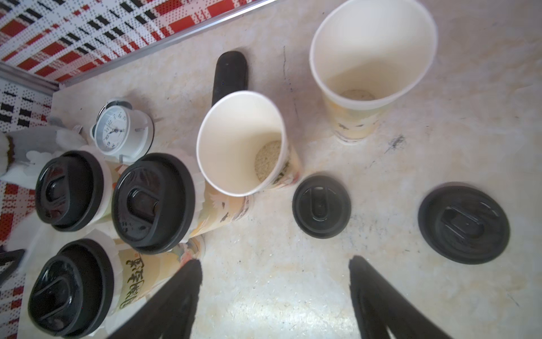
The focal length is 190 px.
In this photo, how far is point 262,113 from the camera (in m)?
0.201

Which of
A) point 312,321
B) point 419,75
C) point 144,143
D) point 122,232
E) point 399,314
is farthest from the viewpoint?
point 144,143

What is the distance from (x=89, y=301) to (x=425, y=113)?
460 mm

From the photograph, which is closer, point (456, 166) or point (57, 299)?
point (57, 299)

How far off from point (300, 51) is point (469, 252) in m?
0.374

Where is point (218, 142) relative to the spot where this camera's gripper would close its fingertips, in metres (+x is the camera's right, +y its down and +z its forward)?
(-0.059, -0.075, 0.111)

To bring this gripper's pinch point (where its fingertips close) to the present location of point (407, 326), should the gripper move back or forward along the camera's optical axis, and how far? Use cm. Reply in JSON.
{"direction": "back", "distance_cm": 3.8}

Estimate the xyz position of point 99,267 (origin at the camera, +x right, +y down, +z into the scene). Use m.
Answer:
(-0.180, 0.098, 0.196)

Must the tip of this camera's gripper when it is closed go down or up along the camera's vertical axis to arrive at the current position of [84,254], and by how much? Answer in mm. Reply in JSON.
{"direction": "down", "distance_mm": 34}

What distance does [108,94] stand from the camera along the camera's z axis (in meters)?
0.513

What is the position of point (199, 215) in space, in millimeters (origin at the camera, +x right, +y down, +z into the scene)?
(-75, 47, 193)

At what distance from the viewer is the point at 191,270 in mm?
87

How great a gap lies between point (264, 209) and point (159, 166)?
0.642ft

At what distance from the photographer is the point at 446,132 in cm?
26.8

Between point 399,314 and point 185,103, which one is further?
point 185,103

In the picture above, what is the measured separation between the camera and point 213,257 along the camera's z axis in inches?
13.72

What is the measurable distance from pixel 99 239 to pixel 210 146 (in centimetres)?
16.1

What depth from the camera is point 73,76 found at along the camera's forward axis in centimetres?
60.7

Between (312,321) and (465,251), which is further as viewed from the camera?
(312,321)

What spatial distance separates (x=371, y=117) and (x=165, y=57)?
50.5 centimetres

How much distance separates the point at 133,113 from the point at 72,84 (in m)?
0.396

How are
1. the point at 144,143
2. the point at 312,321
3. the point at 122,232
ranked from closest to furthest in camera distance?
the point at 122,232 < the point at 312,321 < the point at 144,143

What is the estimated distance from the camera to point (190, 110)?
1.369 feet

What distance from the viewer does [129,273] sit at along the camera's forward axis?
21.9cm

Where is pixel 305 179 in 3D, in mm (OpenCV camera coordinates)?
(54, 20, 320)

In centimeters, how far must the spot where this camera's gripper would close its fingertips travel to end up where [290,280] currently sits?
24.0

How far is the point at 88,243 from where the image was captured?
0.204 m
